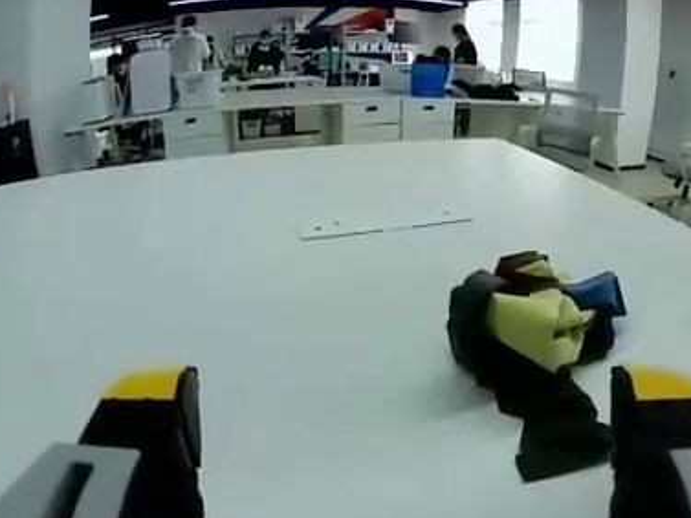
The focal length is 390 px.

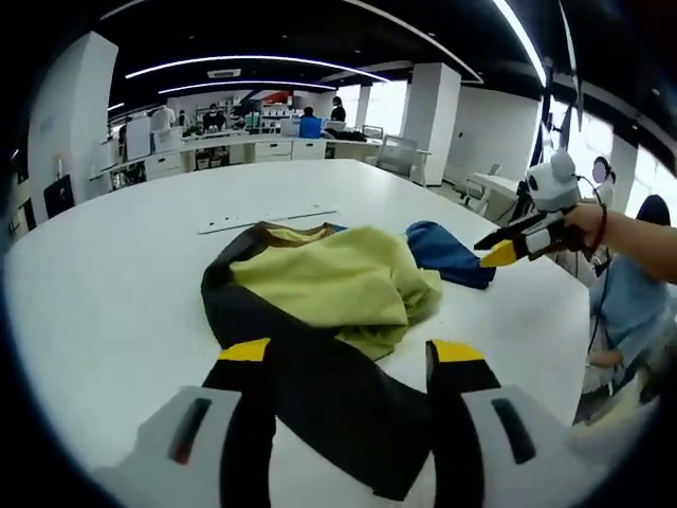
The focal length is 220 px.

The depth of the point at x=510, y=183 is 78 in.
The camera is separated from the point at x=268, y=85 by 186 in.
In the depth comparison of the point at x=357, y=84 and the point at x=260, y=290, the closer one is the point at x=260, y=290.
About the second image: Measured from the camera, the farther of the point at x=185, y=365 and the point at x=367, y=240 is the point at x=367, y=240.
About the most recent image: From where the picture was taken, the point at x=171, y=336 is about 7 in away.
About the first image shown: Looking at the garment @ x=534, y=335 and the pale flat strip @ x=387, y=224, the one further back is the pale flat strip.
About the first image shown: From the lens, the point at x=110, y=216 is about 28 in away.
